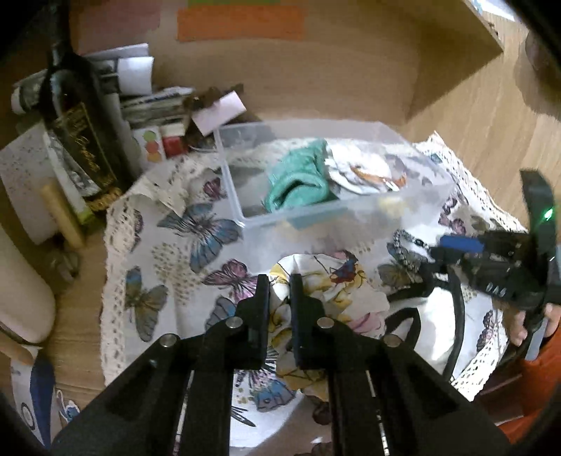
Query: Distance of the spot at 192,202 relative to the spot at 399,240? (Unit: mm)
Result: around 248mm
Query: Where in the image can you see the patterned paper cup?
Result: I can't spot any patterned paper cup.
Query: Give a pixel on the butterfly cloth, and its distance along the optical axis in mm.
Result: 175,246, 195mm
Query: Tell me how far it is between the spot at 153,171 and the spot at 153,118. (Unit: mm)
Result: around 67mm
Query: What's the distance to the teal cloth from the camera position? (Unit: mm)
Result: around 167mm
